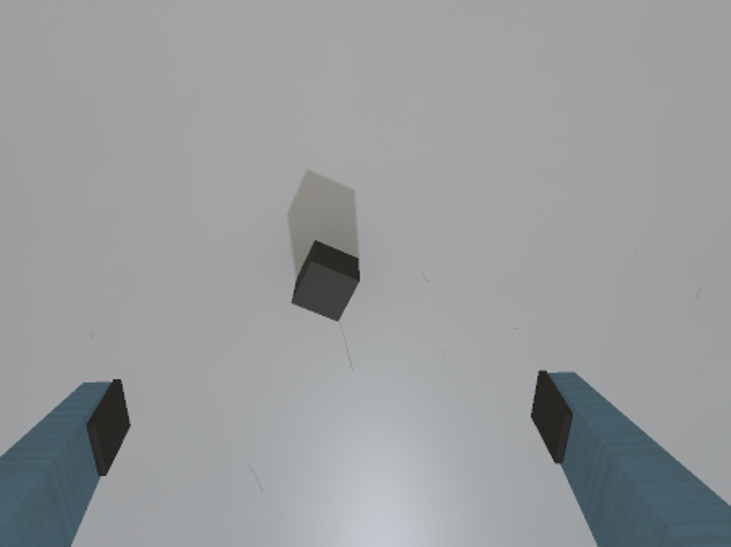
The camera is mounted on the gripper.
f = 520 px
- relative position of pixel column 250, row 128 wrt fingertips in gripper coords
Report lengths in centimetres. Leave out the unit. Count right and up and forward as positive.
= (-2.8, +4.7, +9.0)
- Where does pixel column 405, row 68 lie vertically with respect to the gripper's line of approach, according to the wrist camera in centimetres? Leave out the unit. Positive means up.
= +6.8
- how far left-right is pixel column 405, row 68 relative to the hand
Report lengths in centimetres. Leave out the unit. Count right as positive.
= +2.7
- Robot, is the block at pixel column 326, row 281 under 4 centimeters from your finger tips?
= No.
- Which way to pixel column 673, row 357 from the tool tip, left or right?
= right
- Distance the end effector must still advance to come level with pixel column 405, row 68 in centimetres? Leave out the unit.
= 8.8
